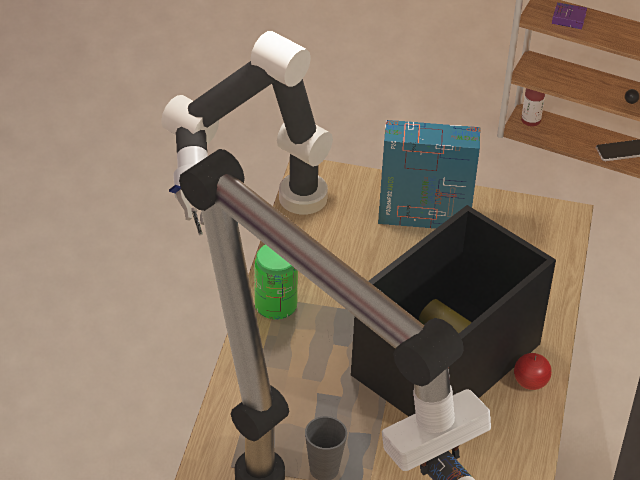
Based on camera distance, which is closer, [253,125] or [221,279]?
[221,279]

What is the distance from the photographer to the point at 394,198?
3.069 meters

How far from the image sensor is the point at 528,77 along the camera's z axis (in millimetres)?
4621

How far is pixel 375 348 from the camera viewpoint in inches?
107.53

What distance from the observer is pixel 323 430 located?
2653mm

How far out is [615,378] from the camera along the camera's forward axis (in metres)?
4.083

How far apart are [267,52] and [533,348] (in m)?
0.724

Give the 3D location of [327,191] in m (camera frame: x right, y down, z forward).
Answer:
(0.015, -0.097, 3.143)

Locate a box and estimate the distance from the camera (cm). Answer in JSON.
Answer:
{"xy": [427, 172], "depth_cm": 301.5}

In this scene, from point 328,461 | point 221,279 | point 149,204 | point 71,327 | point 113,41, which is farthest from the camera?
point 113,41

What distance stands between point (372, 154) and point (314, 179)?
1.599 metres

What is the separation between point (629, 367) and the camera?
411.1 cm

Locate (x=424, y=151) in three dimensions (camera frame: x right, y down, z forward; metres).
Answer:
(0.197, -0.167, 2.979)

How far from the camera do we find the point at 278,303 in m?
2.889

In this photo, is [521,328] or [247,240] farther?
[247,240]

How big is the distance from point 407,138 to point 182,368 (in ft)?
4.315

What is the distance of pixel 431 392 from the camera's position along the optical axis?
2121 millimetres

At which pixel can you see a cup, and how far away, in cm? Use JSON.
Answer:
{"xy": [325, 446], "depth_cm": 267.7}

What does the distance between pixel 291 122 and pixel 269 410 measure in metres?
0.669
